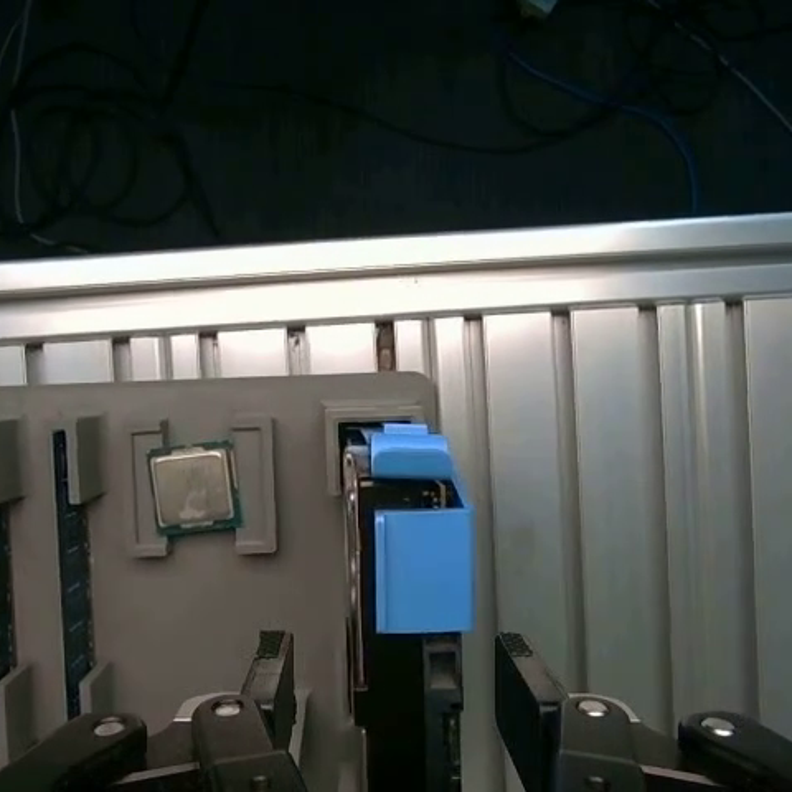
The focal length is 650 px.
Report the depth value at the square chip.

about 276 mm

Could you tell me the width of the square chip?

about 35 mm

